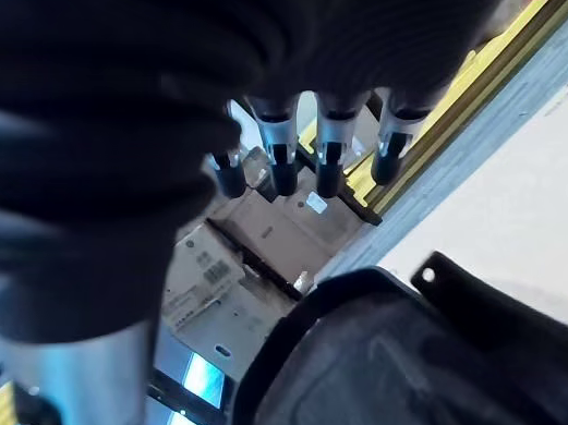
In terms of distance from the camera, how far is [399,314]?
24.4 centimetres

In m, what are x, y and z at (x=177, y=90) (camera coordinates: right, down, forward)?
(-0.019, -0.022, 0.063)

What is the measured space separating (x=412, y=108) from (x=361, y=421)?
181 mm

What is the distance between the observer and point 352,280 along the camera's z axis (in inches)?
12.26

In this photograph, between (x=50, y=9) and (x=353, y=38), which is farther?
(x=353, y=38)

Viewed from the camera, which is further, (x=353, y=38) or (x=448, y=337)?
(x=448, y=337)

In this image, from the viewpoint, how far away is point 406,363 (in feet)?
0.669

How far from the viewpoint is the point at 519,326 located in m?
0.170

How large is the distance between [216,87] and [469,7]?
5.7cm

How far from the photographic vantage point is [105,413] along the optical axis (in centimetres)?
12.2

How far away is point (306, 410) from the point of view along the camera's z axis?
0.793ft

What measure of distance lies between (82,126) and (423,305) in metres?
0.225

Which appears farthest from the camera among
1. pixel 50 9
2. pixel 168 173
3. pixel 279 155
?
pixel 279 155

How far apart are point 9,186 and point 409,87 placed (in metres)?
0.101

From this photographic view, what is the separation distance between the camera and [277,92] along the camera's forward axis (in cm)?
10.2

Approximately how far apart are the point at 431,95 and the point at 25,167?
106 millimetres

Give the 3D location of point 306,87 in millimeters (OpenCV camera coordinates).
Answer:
(7, -35, 100)

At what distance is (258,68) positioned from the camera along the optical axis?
0.076 m

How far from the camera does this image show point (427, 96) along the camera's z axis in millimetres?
108

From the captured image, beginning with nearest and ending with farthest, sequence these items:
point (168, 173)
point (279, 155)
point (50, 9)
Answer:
point (50, 9) < point (168, 173) < point (279, 155)

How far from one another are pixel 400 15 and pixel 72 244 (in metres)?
0.087

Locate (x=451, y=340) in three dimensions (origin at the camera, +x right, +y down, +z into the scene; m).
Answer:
(0.096, 0.073, 0.191)
